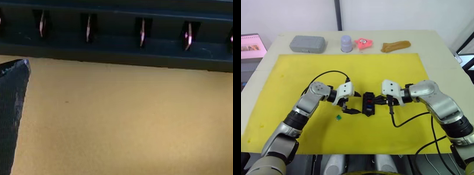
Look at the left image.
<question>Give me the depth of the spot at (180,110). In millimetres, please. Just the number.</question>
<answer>115</answer>
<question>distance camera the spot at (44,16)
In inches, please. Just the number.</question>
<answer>4.3</answer>
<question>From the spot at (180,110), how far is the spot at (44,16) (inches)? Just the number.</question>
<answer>2.1</answer>
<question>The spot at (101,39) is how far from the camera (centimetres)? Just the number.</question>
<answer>11.6</answer>
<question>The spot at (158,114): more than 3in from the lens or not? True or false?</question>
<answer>True.</answer>
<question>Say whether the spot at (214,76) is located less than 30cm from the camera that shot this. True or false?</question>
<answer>True.</answer>
